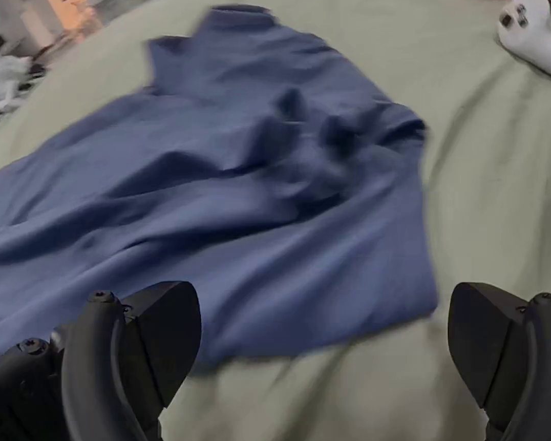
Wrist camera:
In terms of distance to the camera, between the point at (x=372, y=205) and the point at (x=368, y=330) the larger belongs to the point at (x=372, y=205).
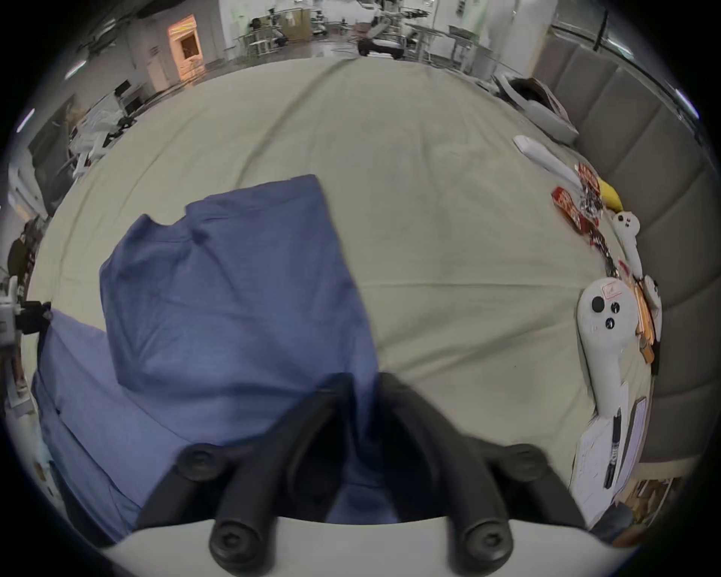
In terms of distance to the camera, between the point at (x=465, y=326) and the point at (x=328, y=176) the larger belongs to the point at (x=328, y=176).
